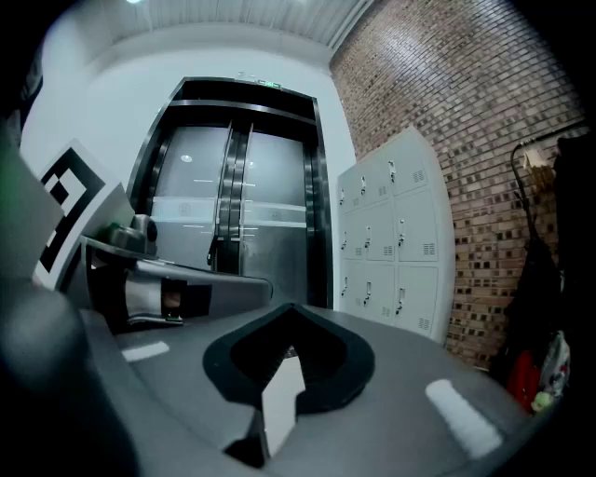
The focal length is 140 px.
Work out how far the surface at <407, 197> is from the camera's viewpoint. 0.732 m
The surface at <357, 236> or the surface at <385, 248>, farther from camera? The surface at <357, 236>
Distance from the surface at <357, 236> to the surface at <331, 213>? 0.352 m
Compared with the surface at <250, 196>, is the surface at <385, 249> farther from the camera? No
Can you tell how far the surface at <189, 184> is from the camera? 1.075 m
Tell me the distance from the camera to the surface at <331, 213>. 1.365 m
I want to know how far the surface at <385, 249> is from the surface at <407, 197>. 0.373 m
